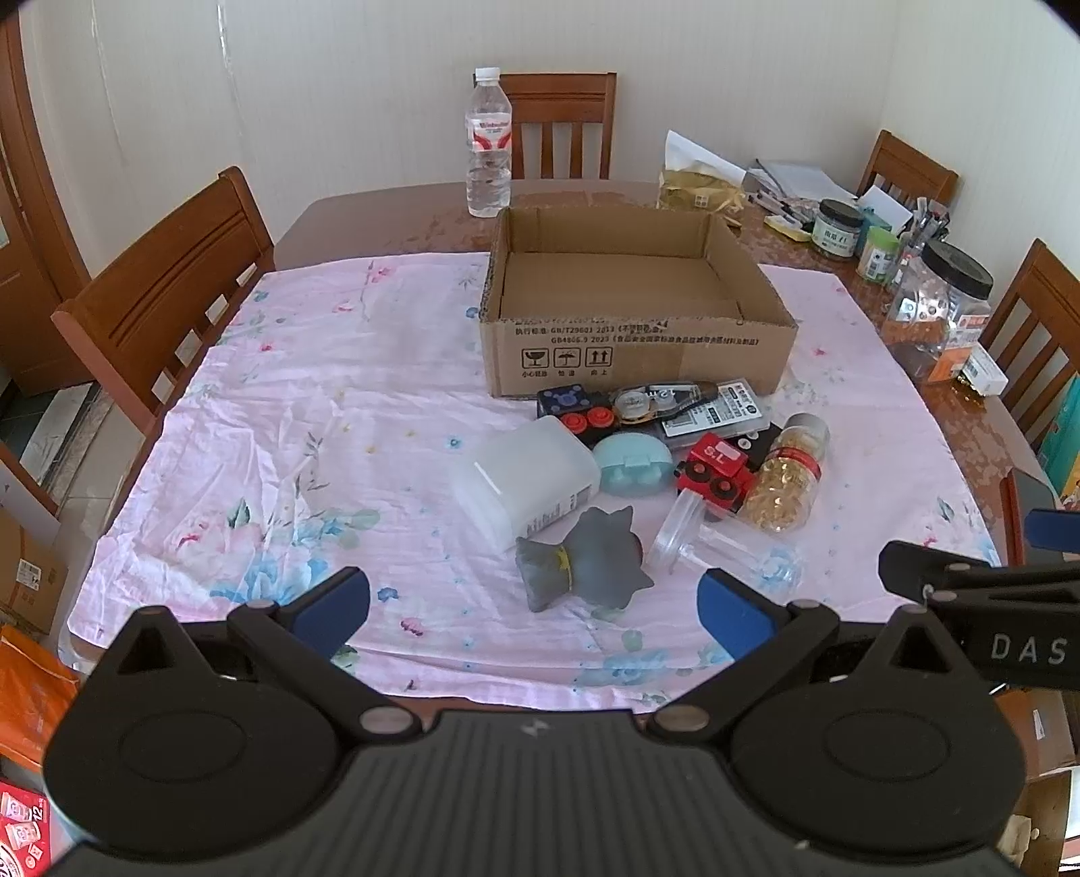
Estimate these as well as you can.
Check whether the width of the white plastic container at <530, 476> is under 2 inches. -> no
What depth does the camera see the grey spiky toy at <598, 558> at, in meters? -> Somewhere near 0.273 meters.
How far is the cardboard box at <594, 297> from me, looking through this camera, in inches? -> Roughly 19.4 inches from the viewpoint.
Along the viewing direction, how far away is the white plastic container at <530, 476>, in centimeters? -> The depth is 31.0 centimeters.
